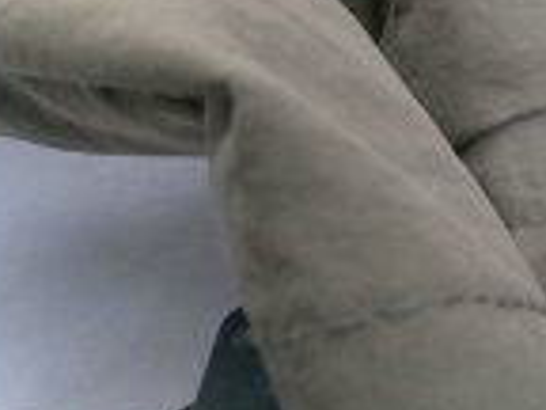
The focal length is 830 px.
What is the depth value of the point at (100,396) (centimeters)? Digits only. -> 19.1
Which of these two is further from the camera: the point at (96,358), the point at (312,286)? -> point at (96,358)
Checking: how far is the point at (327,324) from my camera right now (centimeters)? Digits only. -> 6.3
